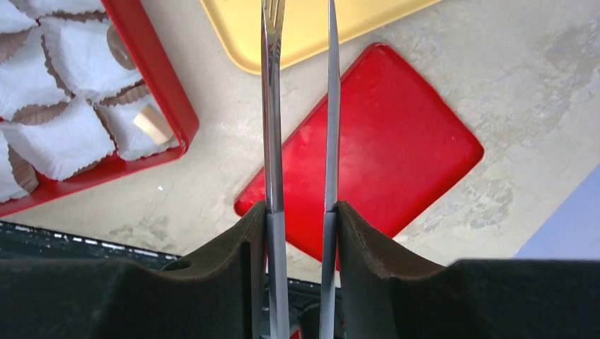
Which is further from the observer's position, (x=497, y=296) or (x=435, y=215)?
(x=435, y=215)

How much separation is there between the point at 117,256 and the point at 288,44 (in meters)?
0.330

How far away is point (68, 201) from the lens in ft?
1.124

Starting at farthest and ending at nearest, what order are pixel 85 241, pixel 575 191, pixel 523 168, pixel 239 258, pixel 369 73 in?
pixel 575 191
pixel 523 168
pixel 85 241
pixel 369 73
pixel 239 258

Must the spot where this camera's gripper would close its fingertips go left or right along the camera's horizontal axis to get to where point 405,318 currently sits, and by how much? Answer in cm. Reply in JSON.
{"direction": "right", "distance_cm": 1.9}

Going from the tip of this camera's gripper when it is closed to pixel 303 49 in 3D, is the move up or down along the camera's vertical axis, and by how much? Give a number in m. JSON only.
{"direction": "up", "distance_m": 0.134}

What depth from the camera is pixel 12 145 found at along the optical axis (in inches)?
11.12

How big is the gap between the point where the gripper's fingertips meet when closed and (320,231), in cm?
26.2

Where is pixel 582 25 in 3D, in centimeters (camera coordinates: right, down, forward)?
(28.4, -15.4, 31.3)

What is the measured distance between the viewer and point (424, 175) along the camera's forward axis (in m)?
0.379

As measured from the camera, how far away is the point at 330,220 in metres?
0.130

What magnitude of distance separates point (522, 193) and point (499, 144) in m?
0.099

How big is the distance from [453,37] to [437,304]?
1.088ft

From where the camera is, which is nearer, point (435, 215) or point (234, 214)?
point (234, 214)

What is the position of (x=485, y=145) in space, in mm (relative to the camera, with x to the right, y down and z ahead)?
(219, -36, 371)

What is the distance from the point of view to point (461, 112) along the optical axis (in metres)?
0.346

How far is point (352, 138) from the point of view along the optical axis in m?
0.343

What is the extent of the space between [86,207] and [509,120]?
50.2cm

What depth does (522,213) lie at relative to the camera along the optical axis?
436mm

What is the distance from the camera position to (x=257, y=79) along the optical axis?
0.301m

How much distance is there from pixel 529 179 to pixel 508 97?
13.3 centimetres

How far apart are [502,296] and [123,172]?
1.016 ft

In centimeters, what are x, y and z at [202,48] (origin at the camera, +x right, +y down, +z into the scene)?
(-9.5, -11.7, 28.2)

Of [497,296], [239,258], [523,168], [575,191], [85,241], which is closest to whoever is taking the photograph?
[497,296]

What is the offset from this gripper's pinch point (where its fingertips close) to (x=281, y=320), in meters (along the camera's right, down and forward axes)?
(-0.008, 0.043, -0.029)

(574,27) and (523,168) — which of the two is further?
(523,168)

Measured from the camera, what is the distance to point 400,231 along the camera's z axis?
0.423 metres
